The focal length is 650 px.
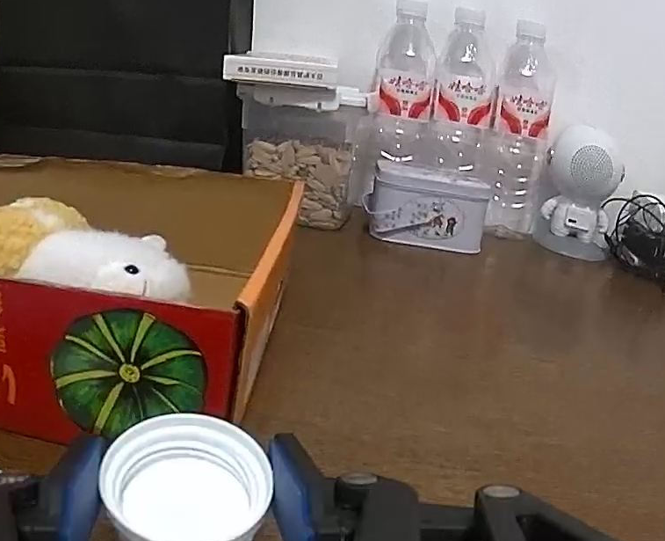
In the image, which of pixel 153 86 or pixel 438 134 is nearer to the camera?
pixel 153 86

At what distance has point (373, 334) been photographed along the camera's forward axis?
0.39 meters

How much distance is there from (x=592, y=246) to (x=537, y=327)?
0.877 feet

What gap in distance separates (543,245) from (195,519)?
0.60 meters

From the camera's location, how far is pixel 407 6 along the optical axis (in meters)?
0.62

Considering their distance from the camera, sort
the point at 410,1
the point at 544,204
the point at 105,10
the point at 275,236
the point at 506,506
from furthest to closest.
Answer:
the point at 544,204 > the point at 410,1 > the point at 105,10 > the point at 275,236 > the point at 506,506

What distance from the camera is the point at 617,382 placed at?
376mm

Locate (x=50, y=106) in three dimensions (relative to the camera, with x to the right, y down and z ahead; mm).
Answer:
(-272, -165, 588)

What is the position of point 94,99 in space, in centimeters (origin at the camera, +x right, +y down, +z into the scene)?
(-22.3, -16.7, 58.4)

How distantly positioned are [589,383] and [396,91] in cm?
36.6

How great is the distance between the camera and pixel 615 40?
0.65m

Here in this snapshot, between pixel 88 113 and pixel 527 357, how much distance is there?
45.4 cm

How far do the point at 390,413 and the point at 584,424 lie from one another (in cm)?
10.9

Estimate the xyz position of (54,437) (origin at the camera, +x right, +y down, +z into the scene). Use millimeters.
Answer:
(-107, 66, 232)

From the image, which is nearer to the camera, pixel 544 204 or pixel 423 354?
pixel 423 354

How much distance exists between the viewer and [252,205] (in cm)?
42.6

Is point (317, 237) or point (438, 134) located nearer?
point (317, 237)

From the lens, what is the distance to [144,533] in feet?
0.36

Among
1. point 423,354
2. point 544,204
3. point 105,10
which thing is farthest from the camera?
point 544,204

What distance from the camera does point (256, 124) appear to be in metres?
0.58

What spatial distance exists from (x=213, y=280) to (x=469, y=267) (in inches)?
9.18

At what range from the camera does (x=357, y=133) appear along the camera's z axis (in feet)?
1.89

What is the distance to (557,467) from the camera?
0.914ft
